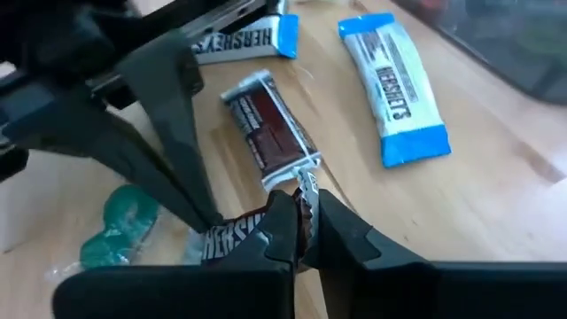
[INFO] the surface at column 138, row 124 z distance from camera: 17.6 centimetres
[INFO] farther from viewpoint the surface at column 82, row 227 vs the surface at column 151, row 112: the surface at column 82, row 227
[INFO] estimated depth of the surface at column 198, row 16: 13.5 centimetres
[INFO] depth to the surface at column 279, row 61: 18.4 centimetres
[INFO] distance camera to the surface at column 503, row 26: 13.7 centimetres
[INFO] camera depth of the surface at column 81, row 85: 11.8 centimetres
